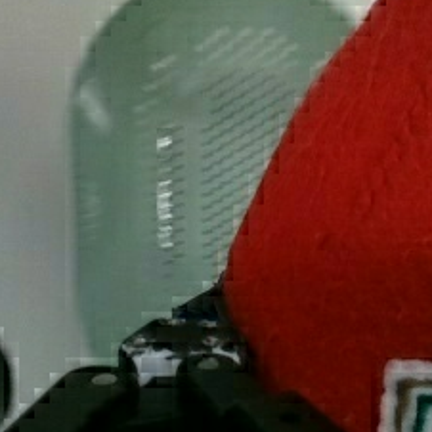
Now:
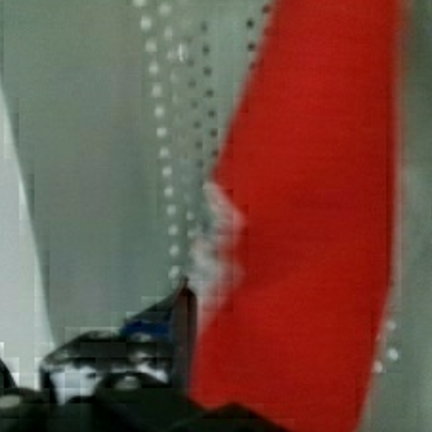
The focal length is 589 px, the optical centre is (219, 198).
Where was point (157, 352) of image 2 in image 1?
on the gripper
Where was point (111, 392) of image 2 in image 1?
on the gripper
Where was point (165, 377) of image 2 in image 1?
on the gripper
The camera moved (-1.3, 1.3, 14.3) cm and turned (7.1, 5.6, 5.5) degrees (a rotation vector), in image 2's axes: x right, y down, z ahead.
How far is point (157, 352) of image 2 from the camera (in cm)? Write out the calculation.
Same point in image 1: it moves with the camera, so can't triangulate
Estimated depth ≈ 11.8 cm
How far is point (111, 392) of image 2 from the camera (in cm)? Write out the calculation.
Same point in image 1: it moves with the camera, so can't triangulate
Estimated depth ≈ 10.1 cm
